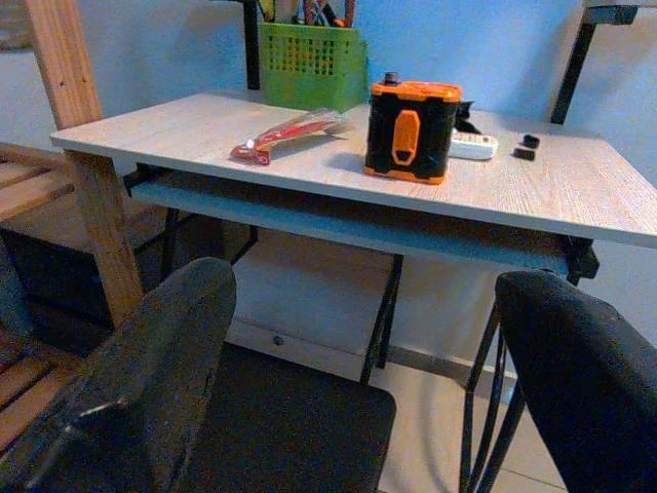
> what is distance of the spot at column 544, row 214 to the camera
37.2 centimeters.
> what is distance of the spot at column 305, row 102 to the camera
67.2 centimeters.
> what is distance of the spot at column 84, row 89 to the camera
54.5 centimeters.
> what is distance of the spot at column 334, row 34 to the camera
60.5 centimeters.
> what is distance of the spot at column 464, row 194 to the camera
39.8 centimeters.
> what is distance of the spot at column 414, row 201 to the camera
38.9 centimeters.
